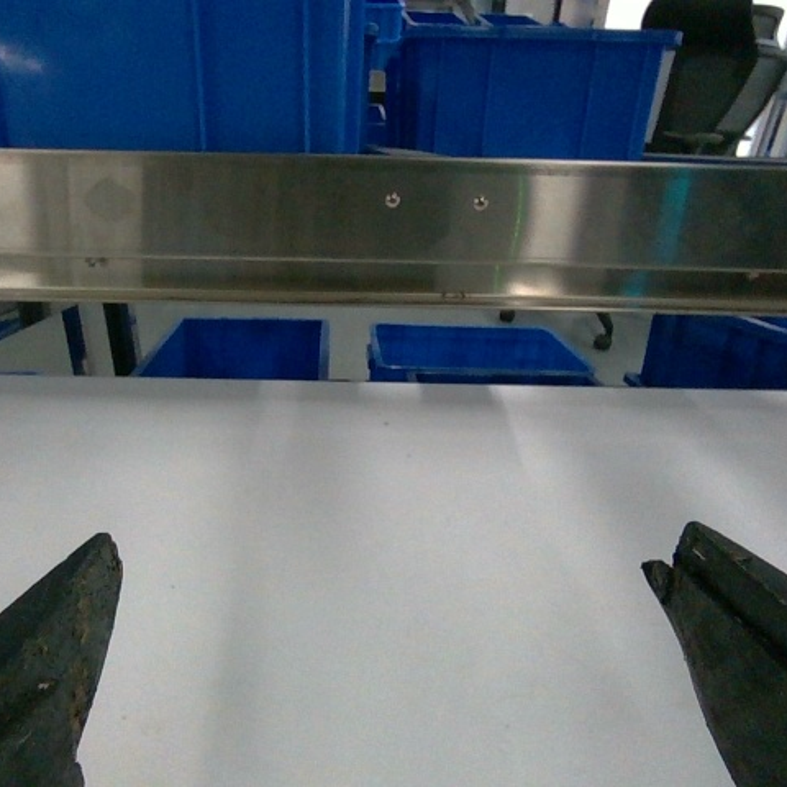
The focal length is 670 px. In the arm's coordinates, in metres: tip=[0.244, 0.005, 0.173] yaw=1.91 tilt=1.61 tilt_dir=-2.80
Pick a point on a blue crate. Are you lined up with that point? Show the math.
Blue crate: pixel (122, 74)
Spot straight below the gripper: below the picture
Gap right in the picture ≈ -0.142 m
Gap up in the picture ≈ 0.380 m
Picture right, in the arm's axes = (cos(yaw), sin(yaw)) = (cos(1.91), sin(1.91)) = (-0.333, 0.943)
Picture up, in the arm's axes = (-sin(yaw), cos(yaw)) = (-0.943, -0.333)
Move = gap right · picture right + gap up · picture up = -0.142 · (-0.333, 0.943) + 0.380 · (-0.943, -0.333) = (-0.311, -0.260) m
Goal = tip + move = (0.244, 0.005) + (-0.311, -0.260) = (-0.067, -0.255) m
Distance to move = √((-0.311)² + (-0.260)²) = 0.405 m
Lined up (within 0.02 m)? 0.405 ≥ 0.02, so no
